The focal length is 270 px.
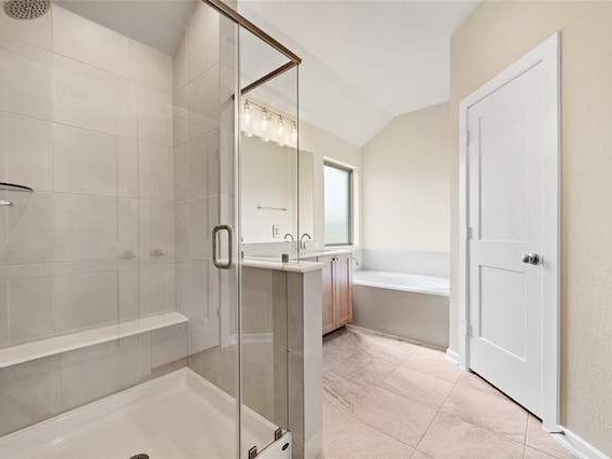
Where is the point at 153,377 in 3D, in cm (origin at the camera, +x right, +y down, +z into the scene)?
(-90, 88, 162)

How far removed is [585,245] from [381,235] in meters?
2.74

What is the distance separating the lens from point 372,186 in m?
4.13

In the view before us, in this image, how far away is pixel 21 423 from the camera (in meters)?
1.23

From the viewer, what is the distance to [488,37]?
1.89 meters

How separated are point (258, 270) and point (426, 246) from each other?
288 centimetres

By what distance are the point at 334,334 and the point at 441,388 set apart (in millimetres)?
1162

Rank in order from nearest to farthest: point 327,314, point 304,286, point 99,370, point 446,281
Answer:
point 304,286
point 99,370
point 327,314
point 446,281

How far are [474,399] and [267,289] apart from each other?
1500mm

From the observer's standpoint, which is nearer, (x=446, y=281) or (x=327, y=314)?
(x=327, y=314)

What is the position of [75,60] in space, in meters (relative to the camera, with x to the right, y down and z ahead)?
(-1.21, -0.88, 1.43)

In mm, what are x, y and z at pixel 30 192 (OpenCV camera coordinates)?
(-1372, -185, 1358)

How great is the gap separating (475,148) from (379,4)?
4.14 ft

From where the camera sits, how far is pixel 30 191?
1.36 metres

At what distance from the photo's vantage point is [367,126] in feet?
12.5

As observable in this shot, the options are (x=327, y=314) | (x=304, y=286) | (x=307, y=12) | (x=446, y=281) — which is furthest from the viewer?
(x=446, y=281)

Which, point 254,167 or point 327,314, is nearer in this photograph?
point 254,167

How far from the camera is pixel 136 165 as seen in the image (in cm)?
167

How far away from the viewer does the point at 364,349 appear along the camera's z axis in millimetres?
2458

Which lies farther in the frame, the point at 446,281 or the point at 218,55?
the point at 446,281

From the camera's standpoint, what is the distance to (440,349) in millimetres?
2430

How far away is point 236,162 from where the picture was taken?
1461mm

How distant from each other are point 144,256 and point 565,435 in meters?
2.45
